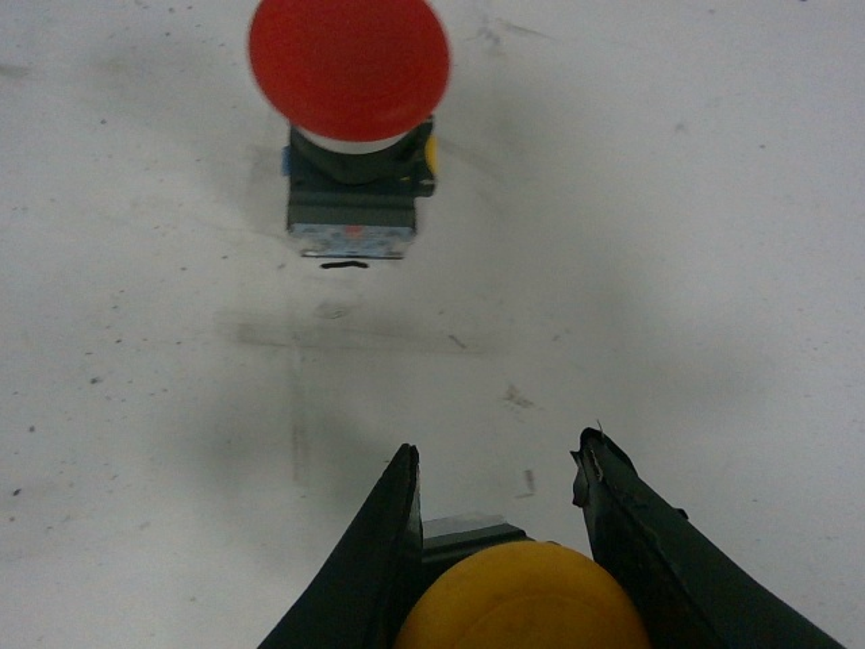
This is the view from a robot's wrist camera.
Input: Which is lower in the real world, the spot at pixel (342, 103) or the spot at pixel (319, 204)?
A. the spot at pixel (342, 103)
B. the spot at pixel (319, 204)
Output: B. the spot at pixel (319, 204)
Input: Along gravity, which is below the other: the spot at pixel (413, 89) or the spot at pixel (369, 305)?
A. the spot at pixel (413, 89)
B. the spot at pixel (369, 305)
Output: B. the spot at pixel (369, 305)
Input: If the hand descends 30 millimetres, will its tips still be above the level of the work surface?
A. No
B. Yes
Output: B. Yes
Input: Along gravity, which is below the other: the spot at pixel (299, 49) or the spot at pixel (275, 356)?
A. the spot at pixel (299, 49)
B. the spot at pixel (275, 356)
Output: B. the spot at pixel (275, 356)
